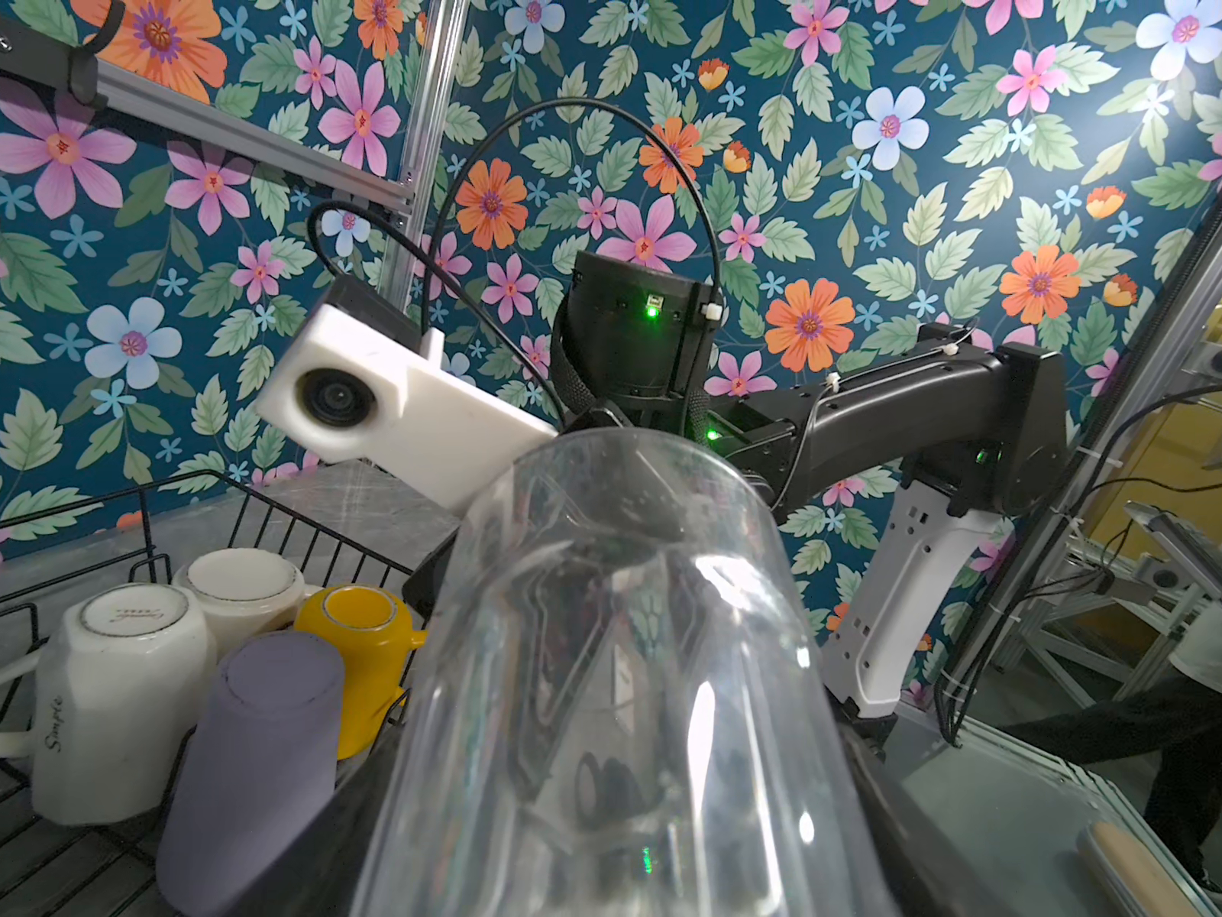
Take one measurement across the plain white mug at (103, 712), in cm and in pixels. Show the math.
True size: about 10.6 cm
Endpoints: (49, 641), (163, 791)
Size in the image = sqrt((163 - 49)^2 + (791 - 641)^2) = 188 px
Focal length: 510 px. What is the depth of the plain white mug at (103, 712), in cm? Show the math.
Distance from the camera = focal length * true size / size in the image = 510 * 10.6 / 188 = 28.8 cm
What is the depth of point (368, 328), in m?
0.15
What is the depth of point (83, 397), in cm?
49.5
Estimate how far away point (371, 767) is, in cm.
8.3
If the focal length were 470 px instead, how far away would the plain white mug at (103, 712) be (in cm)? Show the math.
Distance from the camera = focal length * true size / size in the image = 470 * 10.6 / 188 = 26.5 cm
